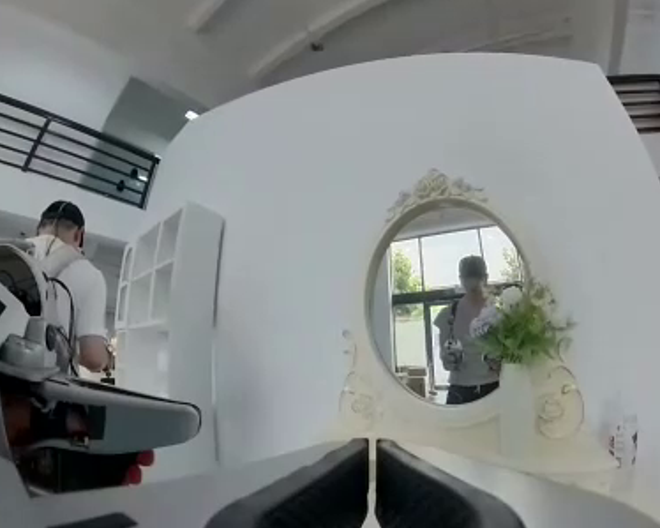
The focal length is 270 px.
Operator: Which is closer: the point at (161,292), the point at (454,456)?
Robot: the point at (454,456)
Operator: What's the distance from my viewpoint to the point at (510,467)?
Robot: about 36.7 centimeters
Operator: Quick one: depth of the point at (556,338)?
Robot: about 38.0 centimeters
Operator: Estimate depth: the point at (523,373).
Robot: about 41.2 centimeters
Operator: Compare the point at (599,479) with the point at (562,165): which one is closer to the camera?
Robot: the point at (599,479)
Operator: I need the actual distance from the point at (161,292) to the point at (523,373), not the on-screen one.
Robot: about 159.9 centimeters
